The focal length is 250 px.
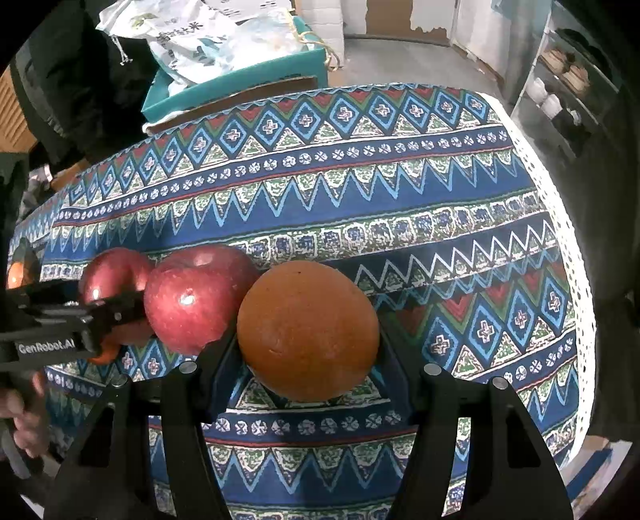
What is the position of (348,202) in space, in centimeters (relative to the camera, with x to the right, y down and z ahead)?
(3.0, -4.4, 18.8)

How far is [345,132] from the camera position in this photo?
7.87 inches

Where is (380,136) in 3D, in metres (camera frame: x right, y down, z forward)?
(0.064, -0.110, 0.197)

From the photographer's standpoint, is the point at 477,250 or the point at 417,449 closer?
the point at 417,449

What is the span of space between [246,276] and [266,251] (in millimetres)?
55

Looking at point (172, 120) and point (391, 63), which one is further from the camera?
point (391, 63)

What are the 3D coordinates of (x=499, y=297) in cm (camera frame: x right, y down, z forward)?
(13.8, 2.8, 13.9)

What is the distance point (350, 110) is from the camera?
0.655ft

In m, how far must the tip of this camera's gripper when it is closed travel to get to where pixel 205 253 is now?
0.073

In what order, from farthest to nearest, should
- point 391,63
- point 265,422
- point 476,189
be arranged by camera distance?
point 391,63, point 476,189, point 265,422

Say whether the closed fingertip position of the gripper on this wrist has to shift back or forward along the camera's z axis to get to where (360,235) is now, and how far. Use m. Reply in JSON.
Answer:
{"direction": "forward", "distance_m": 0.049}

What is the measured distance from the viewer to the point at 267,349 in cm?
8.8

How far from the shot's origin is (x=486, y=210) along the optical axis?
0.159 meters

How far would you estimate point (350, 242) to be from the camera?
0.178 m

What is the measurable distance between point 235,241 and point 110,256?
101 millimetres

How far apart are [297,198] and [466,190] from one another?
14.3 cm

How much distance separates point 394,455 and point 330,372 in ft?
0.327

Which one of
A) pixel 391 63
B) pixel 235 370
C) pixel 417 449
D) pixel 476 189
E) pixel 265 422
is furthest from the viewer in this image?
pixel 391 63

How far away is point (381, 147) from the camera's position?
19.6cm

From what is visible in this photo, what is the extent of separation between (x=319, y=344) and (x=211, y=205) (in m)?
0.166

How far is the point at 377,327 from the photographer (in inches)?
3.94

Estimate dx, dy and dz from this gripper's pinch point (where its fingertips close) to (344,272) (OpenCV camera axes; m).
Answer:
(0.023, -0.027, 0.040)

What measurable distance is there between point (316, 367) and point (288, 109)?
22.1 centimetres

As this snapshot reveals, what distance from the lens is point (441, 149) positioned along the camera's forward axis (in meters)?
0.185

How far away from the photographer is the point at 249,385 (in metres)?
0.149

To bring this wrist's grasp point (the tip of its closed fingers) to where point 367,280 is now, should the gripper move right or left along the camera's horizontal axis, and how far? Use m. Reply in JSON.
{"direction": "right", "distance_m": 0.038}

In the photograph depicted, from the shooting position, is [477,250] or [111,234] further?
[111,234]
